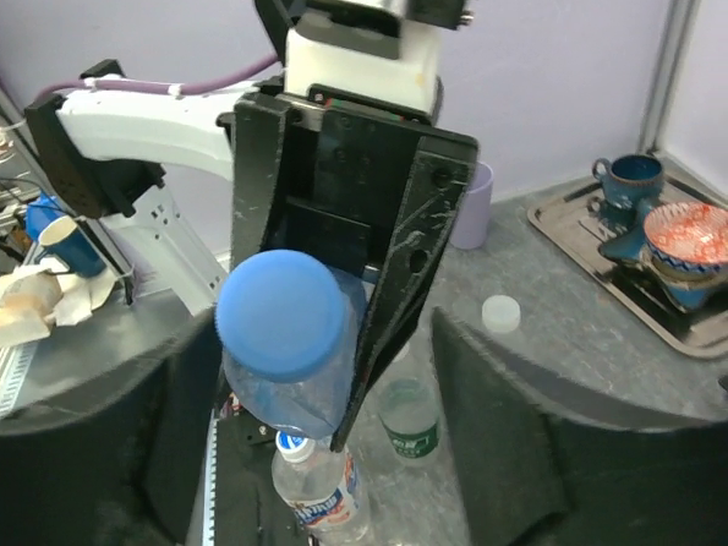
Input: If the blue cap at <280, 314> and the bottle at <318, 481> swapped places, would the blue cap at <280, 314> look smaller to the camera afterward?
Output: yes
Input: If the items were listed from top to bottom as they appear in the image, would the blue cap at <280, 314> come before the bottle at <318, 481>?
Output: yes
